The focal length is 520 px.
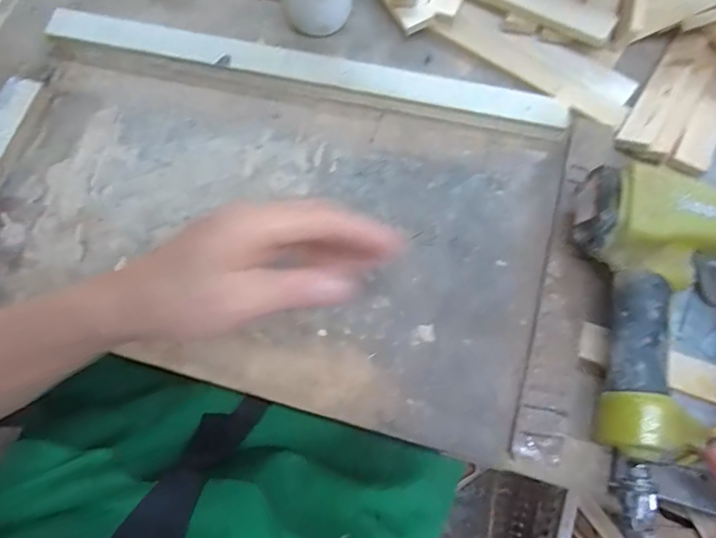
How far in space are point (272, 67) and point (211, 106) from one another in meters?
0.06

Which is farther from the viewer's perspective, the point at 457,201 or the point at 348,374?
the point at 457,201

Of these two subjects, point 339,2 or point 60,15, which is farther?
point 60,15

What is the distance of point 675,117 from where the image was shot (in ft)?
1.38

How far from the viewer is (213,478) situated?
43.4 cm

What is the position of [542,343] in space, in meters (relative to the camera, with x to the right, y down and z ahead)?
(0.136, 0.054, 0.374)

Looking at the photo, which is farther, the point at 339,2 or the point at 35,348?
the point at 339,2

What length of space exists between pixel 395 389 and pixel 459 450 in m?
0.06

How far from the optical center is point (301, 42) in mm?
492

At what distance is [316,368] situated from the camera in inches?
15.52

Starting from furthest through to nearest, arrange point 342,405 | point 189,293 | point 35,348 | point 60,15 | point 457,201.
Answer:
point 60,15, point 457,201, point 342,405, point 35,348, point 189,293

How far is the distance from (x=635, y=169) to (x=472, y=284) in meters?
0.14

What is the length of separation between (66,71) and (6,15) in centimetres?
9.8

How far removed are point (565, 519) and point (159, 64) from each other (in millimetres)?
709

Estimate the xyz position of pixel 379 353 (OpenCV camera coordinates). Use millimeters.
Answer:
(17, 64, 395)

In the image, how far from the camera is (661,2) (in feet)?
1.47

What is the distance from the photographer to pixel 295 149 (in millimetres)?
457

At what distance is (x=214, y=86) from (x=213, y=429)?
0.31 m

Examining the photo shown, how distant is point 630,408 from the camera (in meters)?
0.32

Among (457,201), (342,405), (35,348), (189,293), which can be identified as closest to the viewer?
(189,293)

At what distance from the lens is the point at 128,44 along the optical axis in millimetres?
485

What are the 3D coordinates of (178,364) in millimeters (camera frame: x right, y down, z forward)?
(-134, 72, 402)

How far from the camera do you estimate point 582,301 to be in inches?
15.20
